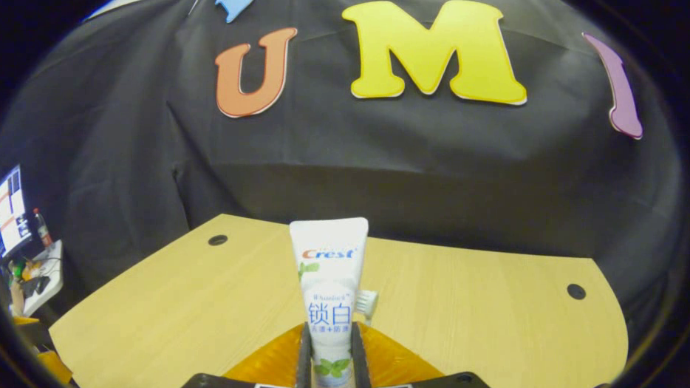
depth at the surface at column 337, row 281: 121 millimeters
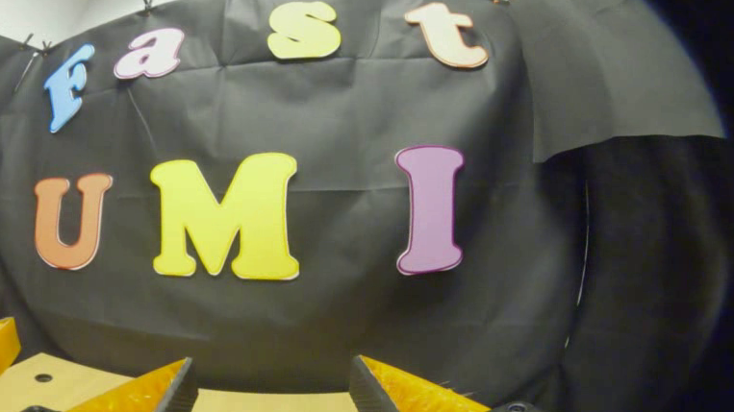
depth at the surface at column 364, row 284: 627 millimeters
